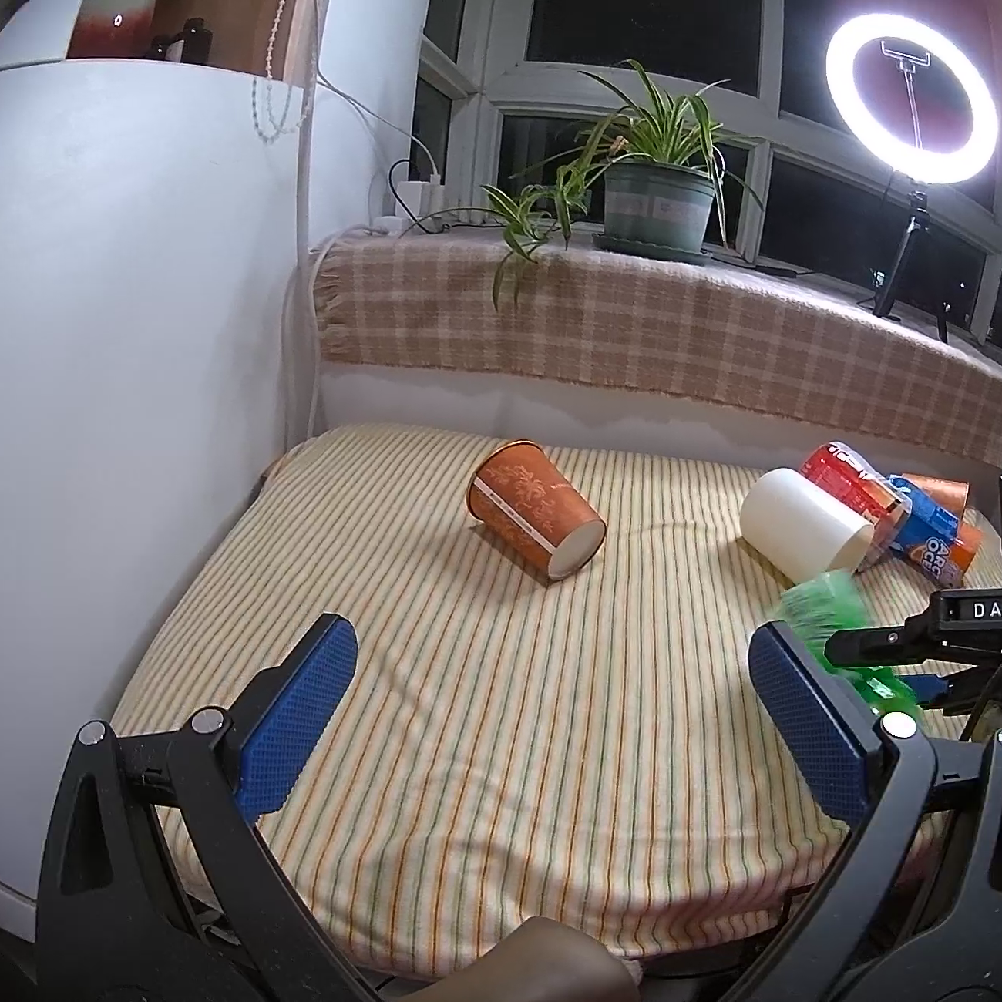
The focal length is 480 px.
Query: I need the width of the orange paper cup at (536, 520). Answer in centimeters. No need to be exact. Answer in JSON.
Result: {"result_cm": 6}
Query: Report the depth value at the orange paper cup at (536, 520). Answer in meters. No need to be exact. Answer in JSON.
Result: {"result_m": 0.30}
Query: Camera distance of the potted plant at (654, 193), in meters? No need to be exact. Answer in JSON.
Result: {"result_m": 0.45}
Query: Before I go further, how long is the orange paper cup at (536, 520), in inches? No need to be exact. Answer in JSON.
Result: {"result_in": 4}
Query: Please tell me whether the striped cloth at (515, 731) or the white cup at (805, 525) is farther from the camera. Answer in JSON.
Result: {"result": "white cup"}
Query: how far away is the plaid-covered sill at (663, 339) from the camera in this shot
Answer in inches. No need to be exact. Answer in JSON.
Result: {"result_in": 18}
